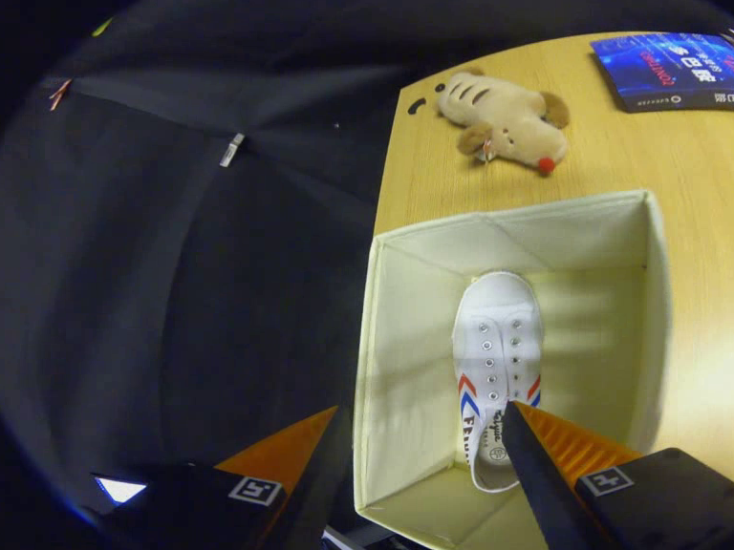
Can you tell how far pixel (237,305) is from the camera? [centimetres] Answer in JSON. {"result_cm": 82.1}
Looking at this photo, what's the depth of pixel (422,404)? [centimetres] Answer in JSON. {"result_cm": 26.8}
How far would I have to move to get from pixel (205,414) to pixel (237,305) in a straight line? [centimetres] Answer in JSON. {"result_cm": 37.1}
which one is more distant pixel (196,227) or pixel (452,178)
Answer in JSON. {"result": "pixel (196,227)"}
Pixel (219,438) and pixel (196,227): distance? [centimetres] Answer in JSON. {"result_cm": 67.1}
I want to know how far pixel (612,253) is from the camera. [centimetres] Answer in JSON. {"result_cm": 19.5}
